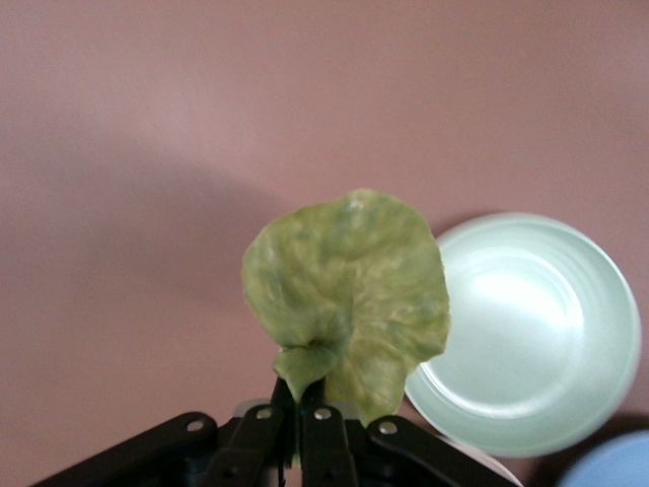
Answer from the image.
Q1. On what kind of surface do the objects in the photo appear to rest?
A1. They appear to rest on a plain, pinkish-brown surface.

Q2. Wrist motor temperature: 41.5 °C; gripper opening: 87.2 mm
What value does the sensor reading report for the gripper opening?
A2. 87.2 mm

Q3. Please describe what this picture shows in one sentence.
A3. A black gripper holds a green, lettuce-like leaf above a plain surface, with a pale green plate to the right and part of a blue object in the lower right corner.

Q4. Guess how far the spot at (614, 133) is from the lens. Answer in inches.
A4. ~13.1 inches.

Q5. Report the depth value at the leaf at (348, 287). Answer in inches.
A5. ~5.7 inches.

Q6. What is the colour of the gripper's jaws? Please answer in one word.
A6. Black

